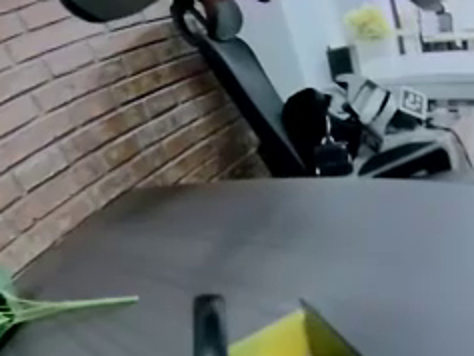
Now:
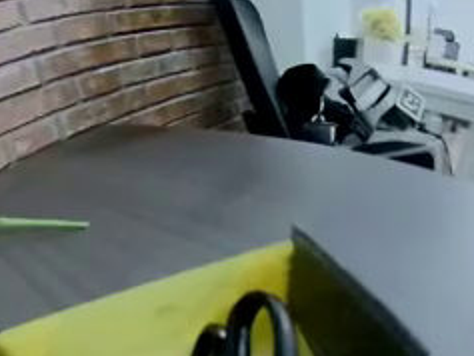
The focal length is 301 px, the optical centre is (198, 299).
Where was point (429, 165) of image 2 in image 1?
[442, 163]
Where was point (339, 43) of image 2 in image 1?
[332, 54]
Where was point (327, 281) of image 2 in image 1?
[332, 343]
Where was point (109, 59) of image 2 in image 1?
[123, 127]
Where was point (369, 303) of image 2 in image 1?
out of view
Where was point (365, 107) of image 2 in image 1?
[369, 119]
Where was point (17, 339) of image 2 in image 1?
out of view
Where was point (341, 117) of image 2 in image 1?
[349, 132]
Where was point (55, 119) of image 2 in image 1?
[87, 193]
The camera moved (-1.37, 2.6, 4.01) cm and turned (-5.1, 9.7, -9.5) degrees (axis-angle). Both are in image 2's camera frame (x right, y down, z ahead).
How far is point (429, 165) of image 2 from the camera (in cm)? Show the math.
Same point in image 1: (442, 163)
Lens distortion: too large to triangulate
Depth ≈ 50.7 cm
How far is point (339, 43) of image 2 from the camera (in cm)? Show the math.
Same point in image 1: (332, 54)
Lens distortion: too large to triangulate
Depth ≈ 78.2 cm
